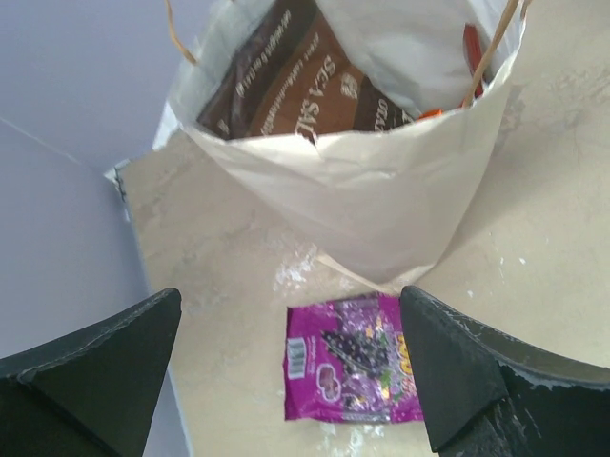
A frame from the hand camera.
Operator: How far is the point at x=303, y=392 from the point at x=253, y=151 in cm?
Robot: approx 27.8 centimeters
Operator: Order the point at x=499, y=399 and the point at x=303, y=392 by distance to the camera: which is closest?
Robot: The point at x=499, y=399 sits closer.
Operator: How far is the point at x=340, y=40 from me, looking through this camera in cm?
Robot: I'd estimate 41.1 centimeters.
Operator: Along the optical axis, what's the offset from the point at x=351, y=254 to the point at x=441, y=267 in cm?
Robot: Around 7.2 centimeters, I think.
Operator: Is the point at x=162, y=185 further away from the camera than the point at x=253, y=151?
Robot: Yes.
Operator: Give me the direct distance from the point at x=351, y=254 to the point at x=162, y=185. Give it in cm.
Robot: roughly 40.8 centimeters
Operator: How far is the point at x=499, y=399 located from the point at x=441, y=267 in cm?
Robot: Straight line: 40.8 centimeters.
